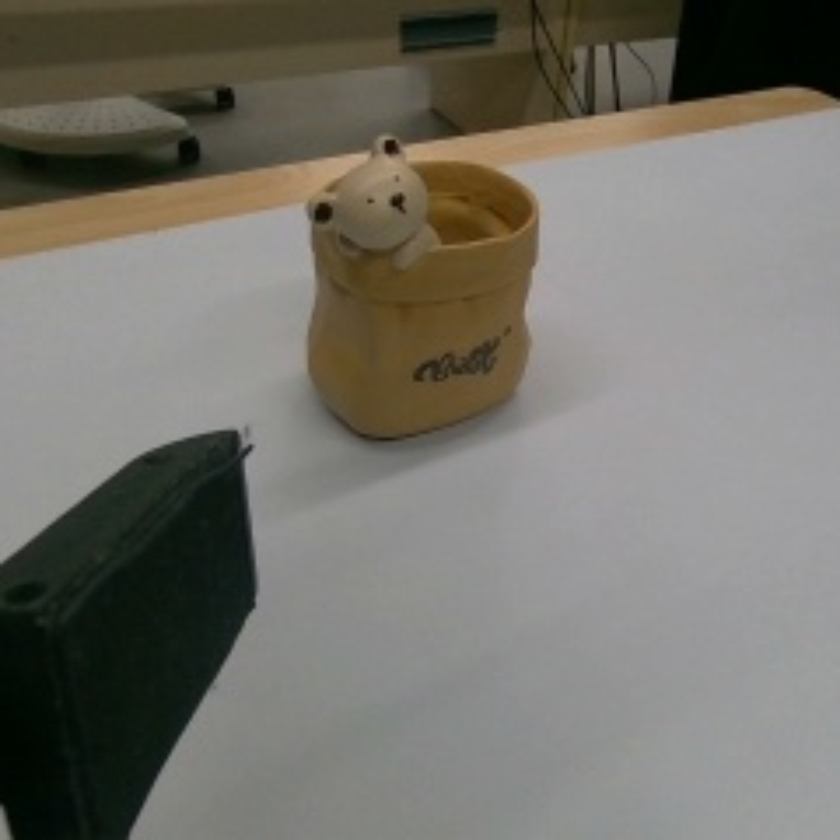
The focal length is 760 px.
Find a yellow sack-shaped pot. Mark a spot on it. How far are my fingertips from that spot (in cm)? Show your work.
Where the fingertips would meet: at (569, 471), depth ≈ 11.4 cm
Yellow sack-shaped pot: at (421, 306), depth ≈ 24.5 cm
Forward = object depth - fingertip depth = 24.5 - 11.4 = 13.1 cm
Right of the fingertips ≈ -3.7 cm
Down from the fingertips ≈ -4.4 cm
Total distance = sqrt(forward^2 + right^2 + down^2) = sqrt(13.1^2 + (-3.7)^2 + (-4.4)^2) = 14.3 cm
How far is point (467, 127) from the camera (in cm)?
201.8
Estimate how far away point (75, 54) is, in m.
1.211
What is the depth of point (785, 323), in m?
0.359
